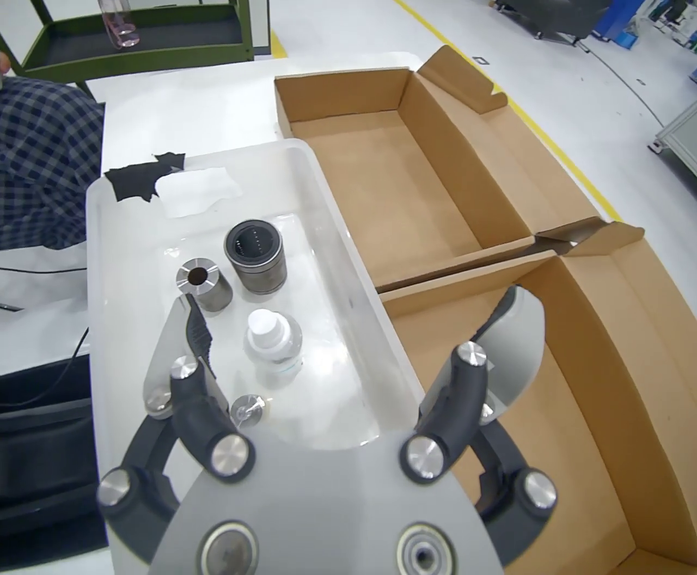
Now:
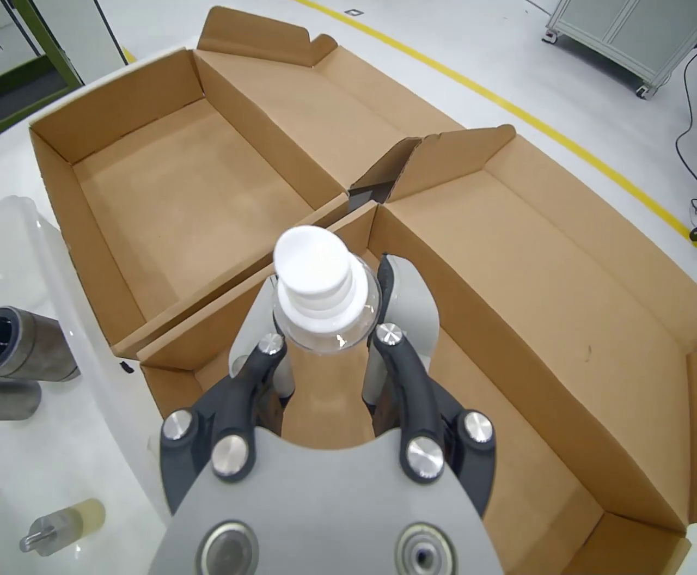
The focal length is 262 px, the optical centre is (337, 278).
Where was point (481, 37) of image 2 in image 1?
[591, 124]
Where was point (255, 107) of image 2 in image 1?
[463, 141]
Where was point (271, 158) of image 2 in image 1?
[451, 182]
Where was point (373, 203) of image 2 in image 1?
[553, 253]
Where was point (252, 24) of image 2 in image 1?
[461, 68]
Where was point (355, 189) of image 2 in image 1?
[537, 236]
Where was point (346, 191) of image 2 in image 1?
[533, 236]
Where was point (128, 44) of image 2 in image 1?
[275, 21]
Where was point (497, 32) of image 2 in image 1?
[607, 124]
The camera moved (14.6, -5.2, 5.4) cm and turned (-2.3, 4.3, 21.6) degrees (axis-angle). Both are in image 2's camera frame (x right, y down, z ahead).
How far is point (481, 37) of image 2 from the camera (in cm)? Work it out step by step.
Same point in image 1: (591, 124)
Lens distortion: too large to triangulate
Depth by eye ≈ 185.0 cm
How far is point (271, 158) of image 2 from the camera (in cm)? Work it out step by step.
Same point in image 1: (451, 182)
Lens distortion: small
With the camera's turn undone = (451, 182) rotated by (2.3, -4.3, -21.6) degrees = (386, 141)
Shift in x = 386 − 271 = 115 px
Pixels from centre = 386 − 337 = 49 px
Depth = (focal length × move right − pixels from centre × move ahead) ÷ shift = (262 × 14.6 − 49 × 5.4) ÷ 115 = (3825.2 − 264.6) ÷ 115 = 3560.6 ÷ 115 = 31.0 cm
